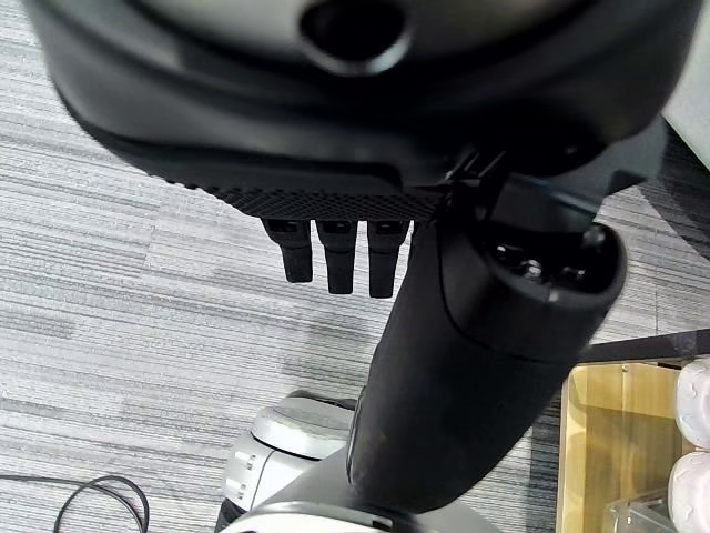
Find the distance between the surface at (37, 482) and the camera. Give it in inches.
17 in
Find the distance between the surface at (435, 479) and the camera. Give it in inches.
3 in
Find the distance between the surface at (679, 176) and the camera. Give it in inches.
26 in
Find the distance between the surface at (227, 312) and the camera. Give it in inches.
20 in
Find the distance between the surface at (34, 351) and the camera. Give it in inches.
18 in
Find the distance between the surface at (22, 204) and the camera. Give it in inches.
19 in
